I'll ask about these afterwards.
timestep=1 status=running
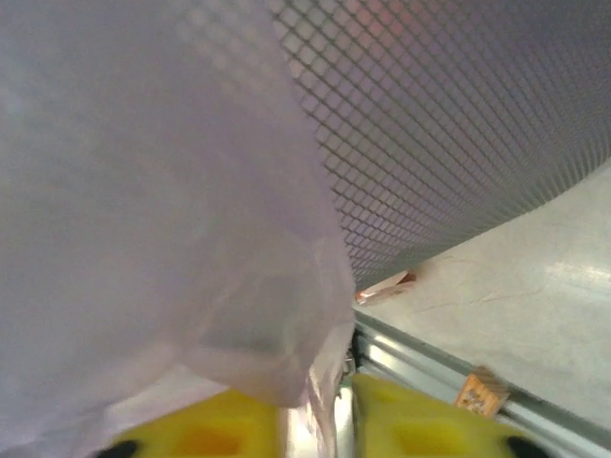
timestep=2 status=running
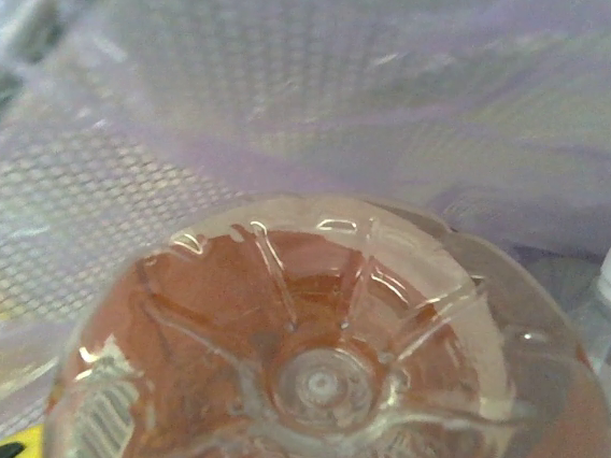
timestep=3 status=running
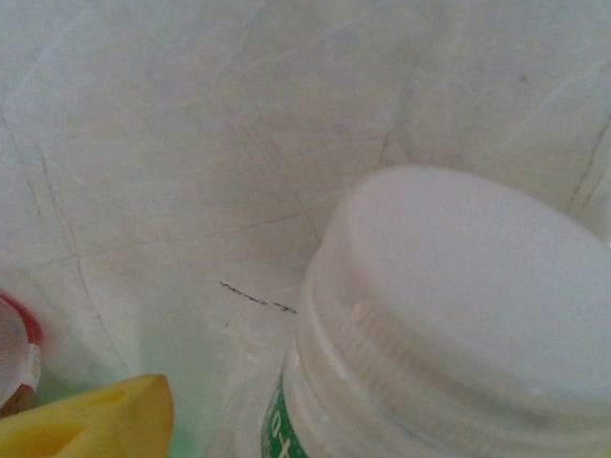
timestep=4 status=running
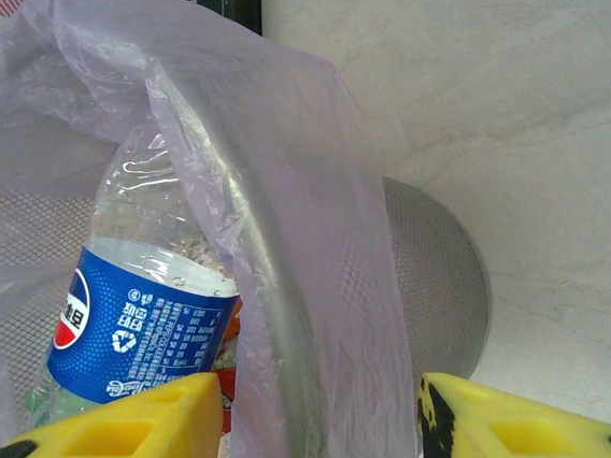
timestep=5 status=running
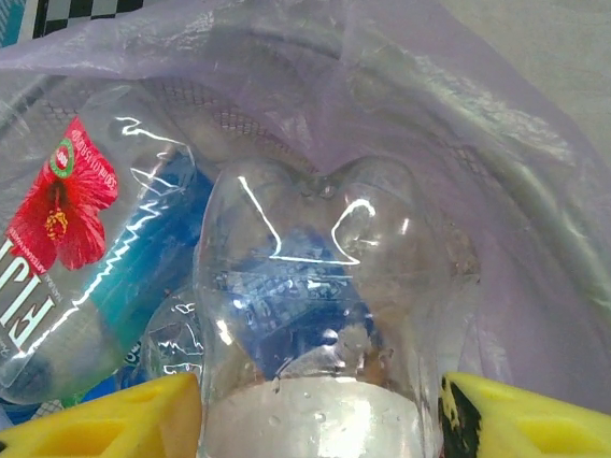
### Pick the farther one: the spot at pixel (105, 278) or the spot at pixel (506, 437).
The spot at pixel (105, 278)

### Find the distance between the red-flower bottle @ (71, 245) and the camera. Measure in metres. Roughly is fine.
0.13 m

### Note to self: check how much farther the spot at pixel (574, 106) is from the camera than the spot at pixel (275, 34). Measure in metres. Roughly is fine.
0.22 m

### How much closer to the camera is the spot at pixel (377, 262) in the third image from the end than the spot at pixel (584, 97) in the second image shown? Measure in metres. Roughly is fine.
0.20 m

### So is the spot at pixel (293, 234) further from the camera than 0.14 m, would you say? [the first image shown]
Nope

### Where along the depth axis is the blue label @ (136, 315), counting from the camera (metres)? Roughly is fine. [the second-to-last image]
0.13 m

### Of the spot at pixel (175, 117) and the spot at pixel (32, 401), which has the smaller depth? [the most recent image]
The spot at pixel (175, 117)

